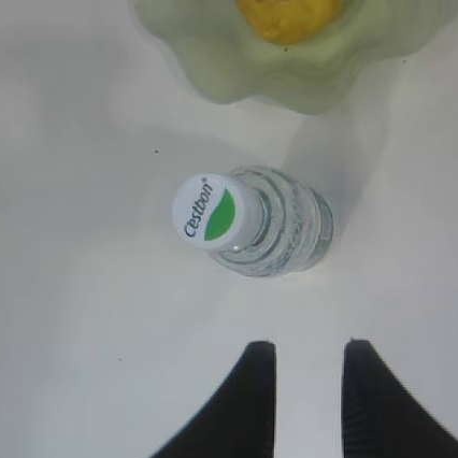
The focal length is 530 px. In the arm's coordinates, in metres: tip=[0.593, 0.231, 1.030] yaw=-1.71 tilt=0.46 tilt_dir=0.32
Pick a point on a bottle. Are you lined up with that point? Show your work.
Bottle: at (260, 219)
Where the gripper would land: (380, 300)
Offset right in the picture: about -0.039 m
Offset up in the picture: about 0.044 m
Picture right, in the arm's axes = (cos(yaw), sin(yaw)) = (cos(-1.71), sin(-1.71)) = (-0.139, -0.990)
Picture up, in the arm's axes = (-sin(yaw), cos(yaw)) = (0.990, -0.139)
Move = offset right * picture right + offset up * picture up = -0.039 * (-0.139, -0.990) + 0.044 * (0.990, -0.139) = (0.049, 0.032) m
New position = tip + move = (0.593, 0.231) + (0.049, 0.032) = (0.642, 0.263) m
Length of the move = sqrt(0.049^2 + 0.032^2) = 0.059 m
Lined up (within 0.02 m)? 0.059 >= 0.02, so no
